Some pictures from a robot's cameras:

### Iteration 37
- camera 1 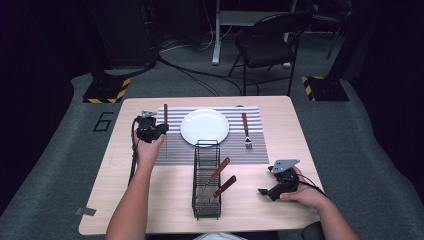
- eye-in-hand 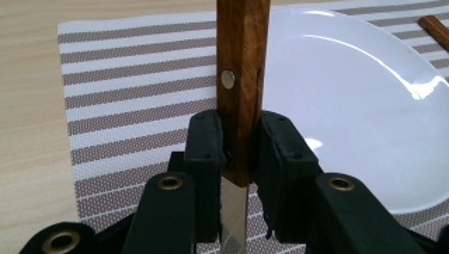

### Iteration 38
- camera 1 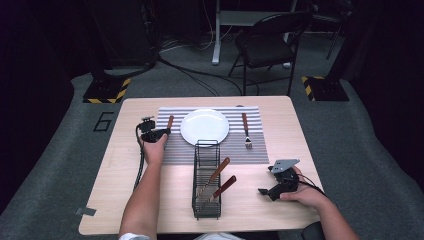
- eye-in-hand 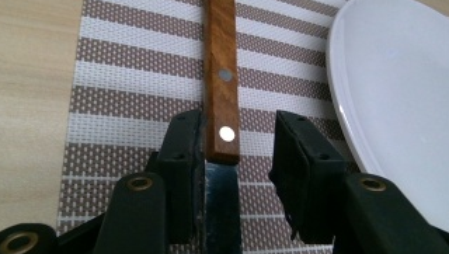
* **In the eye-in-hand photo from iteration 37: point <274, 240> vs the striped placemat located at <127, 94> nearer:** Point <274, 240>
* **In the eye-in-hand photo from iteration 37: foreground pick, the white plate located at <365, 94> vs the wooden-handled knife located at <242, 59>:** The wooden-handled knife
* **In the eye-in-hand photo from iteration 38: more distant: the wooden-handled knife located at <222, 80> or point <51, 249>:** The wooden-handled knife located at <222, 80>
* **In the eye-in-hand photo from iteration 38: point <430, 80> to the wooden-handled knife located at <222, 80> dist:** 16.4cm
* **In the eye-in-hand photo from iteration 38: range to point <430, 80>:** 20.6cm
